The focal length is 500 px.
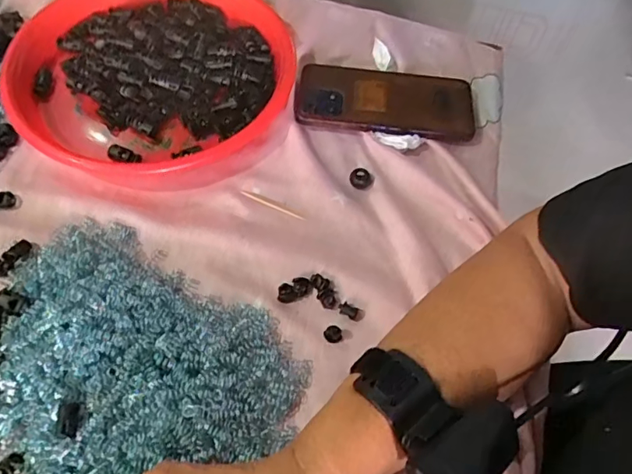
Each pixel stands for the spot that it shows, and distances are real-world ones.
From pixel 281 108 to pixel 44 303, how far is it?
0.254m

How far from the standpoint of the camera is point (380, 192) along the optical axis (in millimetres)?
424

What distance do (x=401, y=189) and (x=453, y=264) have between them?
7.8cm

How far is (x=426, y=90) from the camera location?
477 millimetres

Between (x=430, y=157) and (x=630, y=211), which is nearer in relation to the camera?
(x=630, y=211)

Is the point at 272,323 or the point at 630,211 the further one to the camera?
the point at 272,323

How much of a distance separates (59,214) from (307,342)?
224 millimetres

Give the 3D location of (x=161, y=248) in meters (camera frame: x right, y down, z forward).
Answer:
(-0.120, 0.009, 0.388)

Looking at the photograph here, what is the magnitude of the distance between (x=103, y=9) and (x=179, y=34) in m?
0.117

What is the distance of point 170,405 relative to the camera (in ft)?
1.021

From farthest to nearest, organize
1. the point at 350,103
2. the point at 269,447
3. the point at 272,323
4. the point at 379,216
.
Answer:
the point at 350,103 → the point at 379,216 → the point at 272,323 → the point at 269,447

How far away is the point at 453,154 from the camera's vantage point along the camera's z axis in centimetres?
44.9

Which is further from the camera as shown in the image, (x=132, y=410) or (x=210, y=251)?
(x=210, y=251)

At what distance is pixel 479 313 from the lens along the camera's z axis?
0.308 meters

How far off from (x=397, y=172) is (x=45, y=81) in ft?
1.048

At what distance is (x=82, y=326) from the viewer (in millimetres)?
330

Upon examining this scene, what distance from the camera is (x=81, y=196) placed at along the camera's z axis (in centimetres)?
40.7

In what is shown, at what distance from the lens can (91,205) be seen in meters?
0.403

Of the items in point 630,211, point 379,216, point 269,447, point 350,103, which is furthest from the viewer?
point 350,103

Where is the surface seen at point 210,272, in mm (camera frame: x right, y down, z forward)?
(-80, 27, 379)

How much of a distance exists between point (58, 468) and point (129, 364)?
0.223 feet

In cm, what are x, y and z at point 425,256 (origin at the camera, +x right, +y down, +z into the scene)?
(8.6, 1.5, 38.8)

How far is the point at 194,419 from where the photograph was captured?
0.312 meters
